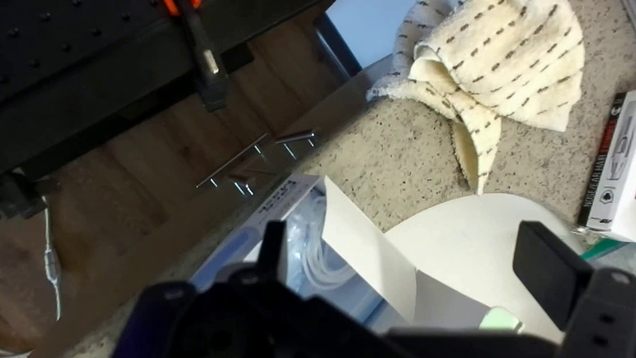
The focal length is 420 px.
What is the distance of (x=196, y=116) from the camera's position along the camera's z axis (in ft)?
3.655

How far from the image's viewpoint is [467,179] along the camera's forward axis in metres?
0.409

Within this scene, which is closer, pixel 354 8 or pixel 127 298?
pixel 127 298

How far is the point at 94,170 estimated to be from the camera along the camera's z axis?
1.047 meters

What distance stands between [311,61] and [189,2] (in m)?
0.896

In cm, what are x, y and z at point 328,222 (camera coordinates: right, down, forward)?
(0.6, 2.3, 22.6)

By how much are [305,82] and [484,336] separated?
1156 millimetres

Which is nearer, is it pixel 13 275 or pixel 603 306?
pixel 603 306

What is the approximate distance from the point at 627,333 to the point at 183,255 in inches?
12.11

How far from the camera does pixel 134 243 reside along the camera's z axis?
42.73 inches

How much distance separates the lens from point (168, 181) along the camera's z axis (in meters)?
1.102

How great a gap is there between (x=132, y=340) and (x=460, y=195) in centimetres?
36.7

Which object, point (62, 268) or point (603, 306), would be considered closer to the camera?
point (603, 306)

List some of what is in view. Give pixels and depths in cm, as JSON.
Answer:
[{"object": "patterned cloth", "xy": [503, 54], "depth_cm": 36.6}]

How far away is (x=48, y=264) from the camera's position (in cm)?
101.4

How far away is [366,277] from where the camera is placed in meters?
0.226

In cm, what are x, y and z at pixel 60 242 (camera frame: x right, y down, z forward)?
(-62.6, 15.5, 103.0)

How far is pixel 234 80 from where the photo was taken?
114.2cm
